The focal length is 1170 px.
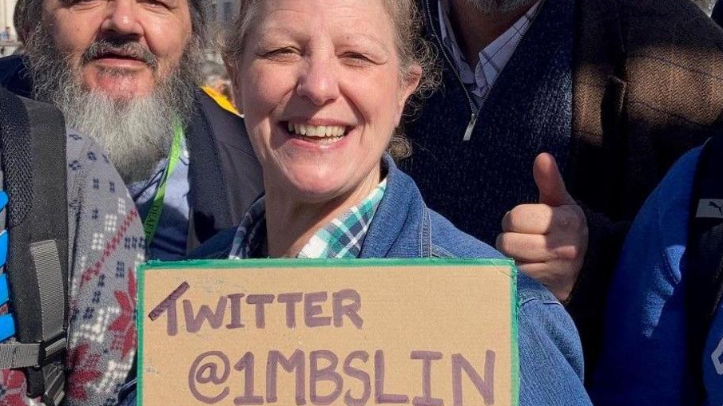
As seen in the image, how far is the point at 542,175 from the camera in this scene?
2422 mm

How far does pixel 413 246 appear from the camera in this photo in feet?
6.38

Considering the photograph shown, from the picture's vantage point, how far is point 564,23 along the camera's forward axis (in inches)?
118

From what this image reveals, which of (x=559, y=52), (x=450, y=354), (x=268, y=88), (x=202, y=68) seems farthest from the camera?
(x=202, y=68)

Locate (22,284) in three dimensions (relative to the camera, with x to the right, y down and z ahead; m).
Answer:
(-0.60, 0.14, 2.07)

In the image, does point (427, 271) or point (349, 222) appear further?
point (349, 222)

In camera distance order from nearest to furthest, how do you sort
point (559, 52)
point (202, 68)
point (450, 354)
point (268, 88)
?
point (450, 354) → point (268, 88) → point (559, 52) → point (202, 68)

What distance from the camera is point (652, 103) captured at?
2810 millimetres

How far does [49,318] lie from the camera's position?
2.09 meters

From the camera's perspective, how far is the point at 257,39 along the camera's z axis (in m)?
2.05

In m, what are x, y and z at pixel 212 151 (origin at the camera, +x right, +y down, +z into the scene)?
(-0.42, -0.14, 3.27)

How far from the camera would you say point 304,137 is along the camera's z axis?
2002 millimetres

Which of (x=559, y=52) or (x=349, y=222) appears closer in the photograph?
(x=349, y=222)

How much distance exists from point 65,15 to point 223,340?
1.82 meters

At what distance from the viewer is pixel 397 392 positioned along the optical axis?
1.70m

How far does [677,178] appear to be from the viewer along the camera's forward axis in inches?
89.7

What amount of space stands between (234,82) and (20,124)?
0.41 metres

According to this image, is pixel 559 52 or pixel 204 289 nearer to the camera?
pixel 204 289

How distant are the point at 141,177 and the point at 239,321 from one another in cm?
162

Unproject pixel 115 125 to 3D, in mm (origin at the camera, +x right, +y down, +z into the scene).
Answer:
(-666, -210, 3166)

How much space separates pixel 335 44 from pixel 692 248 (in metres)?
0.77

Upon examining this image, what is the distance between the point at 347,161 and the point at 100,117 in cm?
135

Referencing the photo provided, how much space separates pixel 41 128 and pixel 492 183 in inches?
46.9
